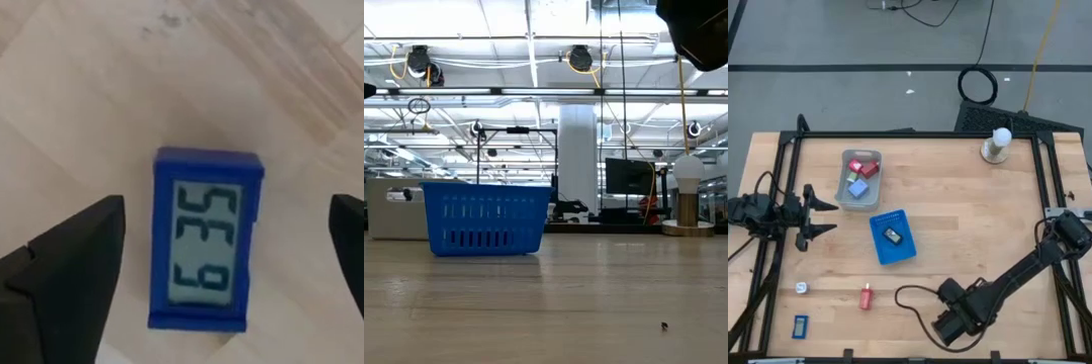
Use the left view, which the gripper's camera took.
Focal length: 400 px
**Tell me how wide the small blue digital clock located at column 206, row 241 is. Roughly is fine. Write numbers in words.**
Thirty-three millimetres.

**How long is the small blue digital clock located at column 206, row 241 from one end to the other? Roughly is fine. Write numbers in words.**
Sixty-four millimetres.

